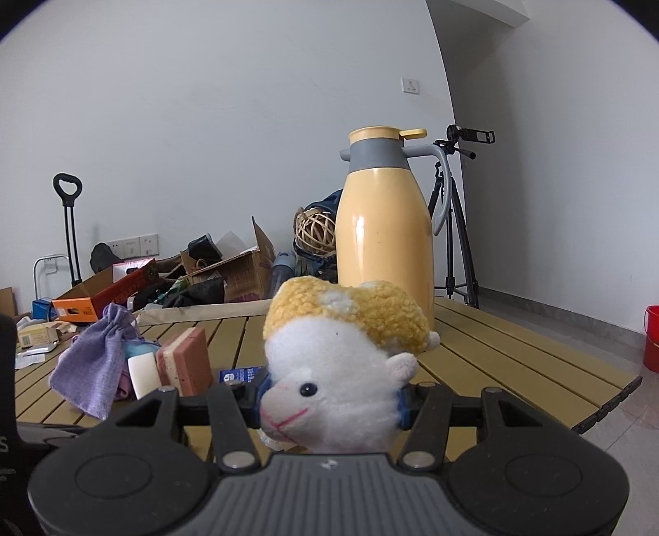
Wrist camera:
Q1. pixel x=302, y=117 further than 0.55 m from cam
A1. Yes

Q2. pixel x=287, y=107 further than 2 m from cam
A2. No

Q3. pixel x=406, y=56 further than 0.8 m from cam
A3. Yes

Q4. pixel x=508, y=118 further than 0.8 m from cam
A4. Yes

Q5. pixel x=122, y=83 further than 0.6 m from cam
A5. Yes

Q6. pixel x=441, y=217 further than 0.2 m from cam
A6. Yes

